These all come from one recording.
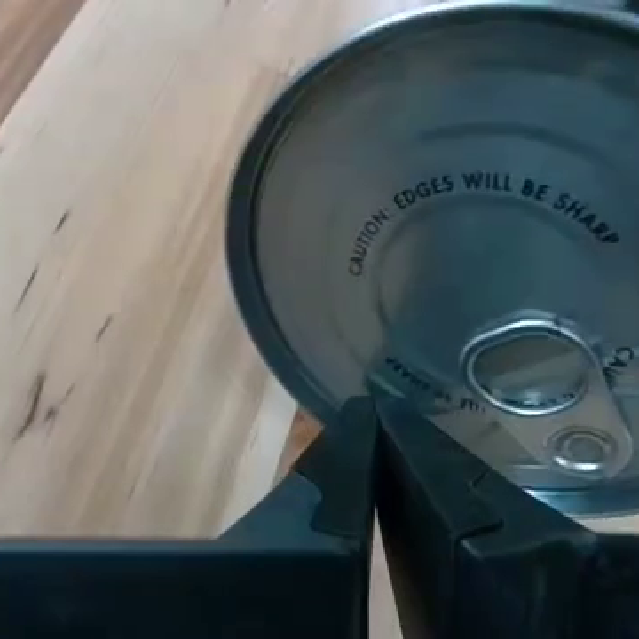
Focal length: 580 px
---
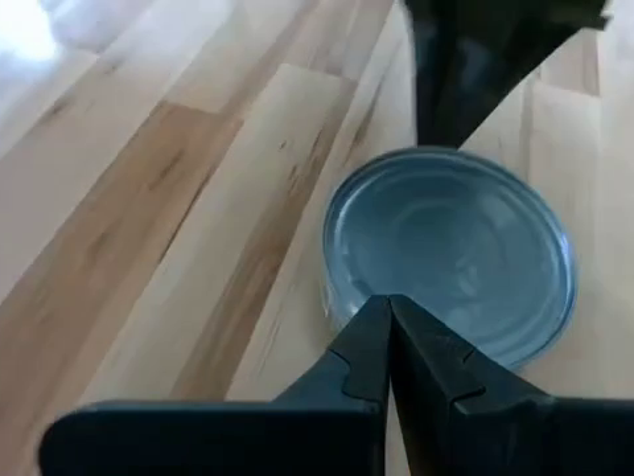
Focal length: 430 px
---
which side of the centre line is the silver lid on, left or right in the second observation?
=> Right.
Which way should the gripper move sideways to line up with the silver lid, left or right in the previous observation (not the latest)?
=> Right.
